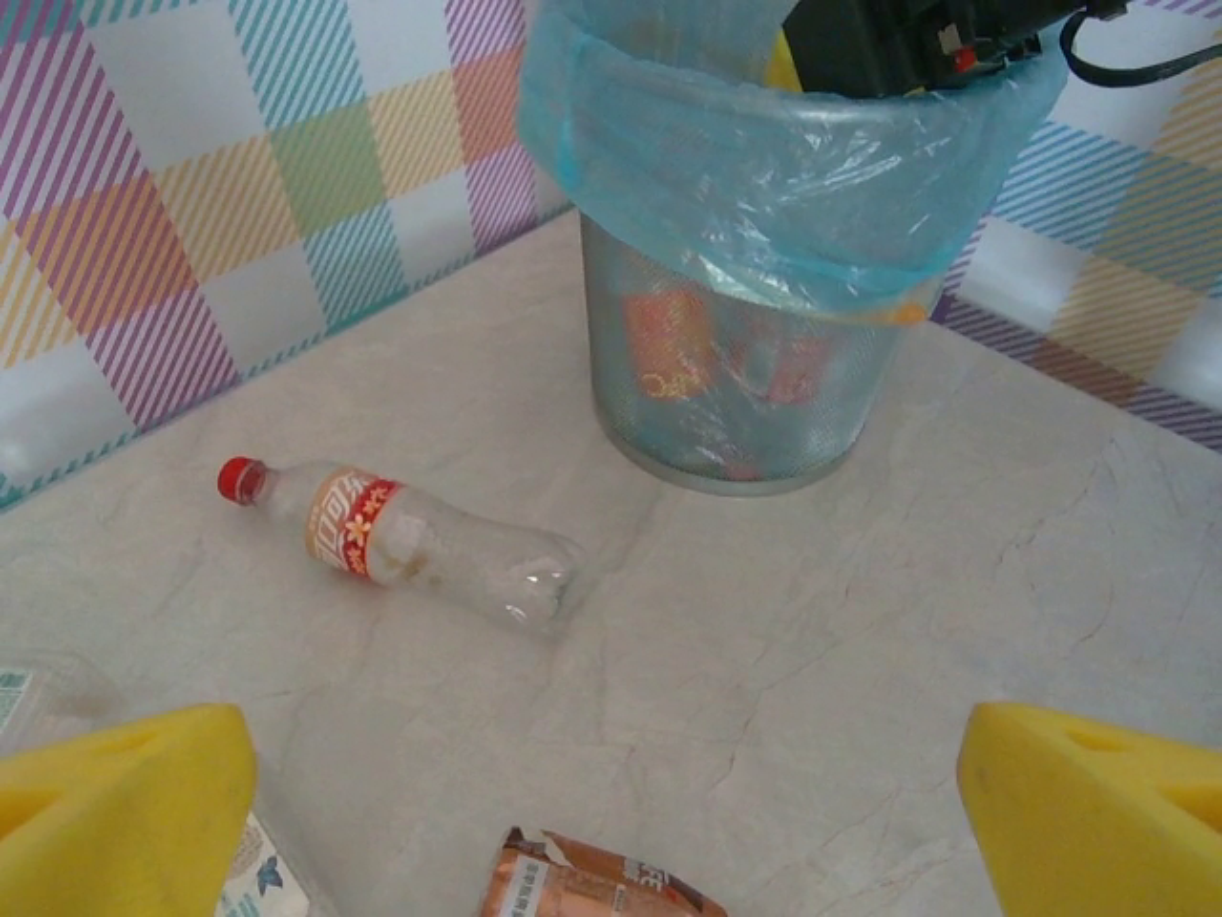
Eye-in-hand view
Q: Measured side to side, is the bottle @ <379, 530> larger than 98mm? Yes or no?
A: no
